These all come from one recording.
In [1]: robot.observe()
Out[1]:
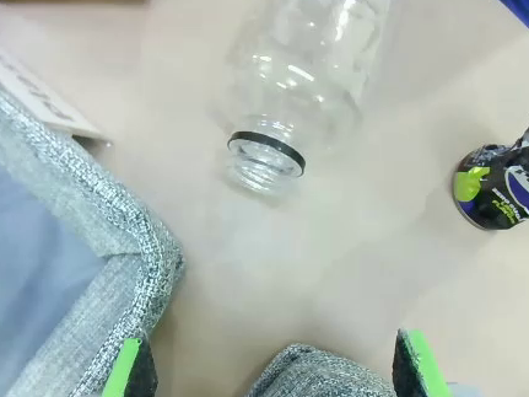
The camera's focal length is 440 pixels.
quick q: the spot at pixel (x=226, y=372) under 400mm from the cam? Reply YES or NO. YES
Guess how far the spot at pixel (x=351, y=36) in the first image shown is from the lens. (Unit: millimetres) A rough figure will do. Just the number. 224
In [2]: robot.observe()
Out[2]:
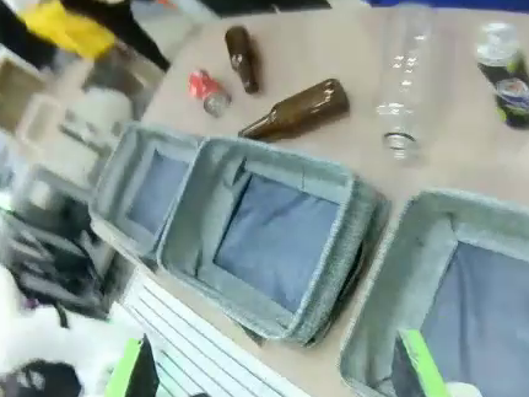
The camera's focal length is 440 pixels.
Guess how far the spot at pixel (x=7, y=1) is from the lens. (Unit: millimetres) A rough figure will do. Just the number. 1906
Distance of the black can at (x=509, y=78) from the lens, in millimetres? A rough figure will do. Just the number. 407
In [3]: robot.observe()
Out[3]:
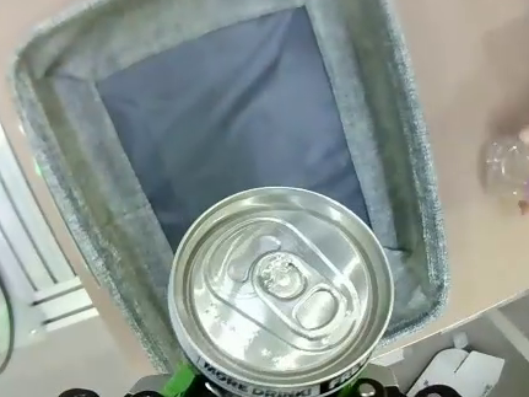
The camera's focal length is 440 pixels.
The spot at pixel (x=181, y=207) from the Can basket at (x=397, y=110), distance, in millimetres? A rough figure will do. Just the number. 175
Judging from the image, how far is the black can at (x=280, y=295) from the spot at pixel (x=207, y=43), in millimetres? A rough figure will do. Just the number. 240
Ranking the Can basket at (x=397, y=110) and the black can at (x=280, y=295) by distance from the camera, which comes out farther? Can basket
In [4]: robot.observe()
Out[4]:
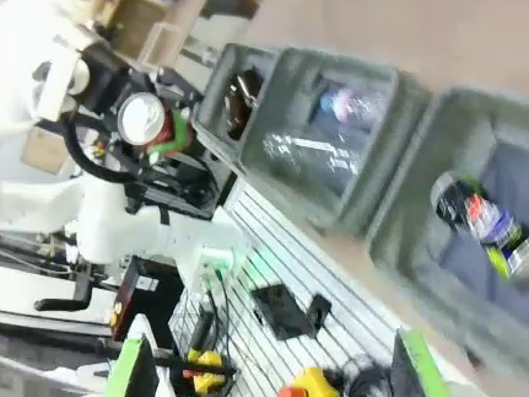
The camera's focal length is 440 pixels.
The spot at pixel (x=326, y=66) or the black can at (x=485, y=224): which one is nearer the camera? black can at (x=485, y=224)
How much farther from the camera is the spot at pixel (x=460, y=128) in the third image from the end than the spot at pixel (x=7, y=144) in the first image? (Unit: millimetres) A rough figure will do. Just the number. 309
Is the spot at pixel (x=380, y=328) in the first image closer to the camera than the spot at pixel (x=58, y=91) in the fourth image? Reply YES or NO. YES
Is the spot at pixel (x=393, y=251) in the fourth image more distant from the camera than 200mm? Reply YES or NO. YES
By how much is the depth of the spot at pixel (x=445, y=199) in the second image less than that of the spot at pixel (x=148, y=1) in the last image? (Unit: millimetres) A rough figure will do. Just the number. 2076
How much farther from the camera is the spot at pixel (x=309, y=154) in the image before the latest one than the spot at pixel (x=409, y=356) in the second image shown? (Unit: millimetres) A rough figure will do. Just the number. 224
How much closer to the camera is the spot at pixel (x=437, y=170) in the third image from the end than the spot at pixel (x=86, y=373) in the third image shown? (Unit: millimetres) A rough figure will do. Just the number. 818
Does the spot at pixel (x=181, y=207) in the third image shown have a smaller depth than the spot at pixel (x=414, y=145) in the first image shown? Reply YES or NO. NO
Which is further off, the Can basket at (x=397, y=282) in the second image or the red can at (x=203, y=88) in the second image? red can
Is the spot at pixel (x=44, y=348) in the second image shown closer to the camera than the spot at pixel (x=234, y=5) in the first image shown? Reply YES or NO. NO
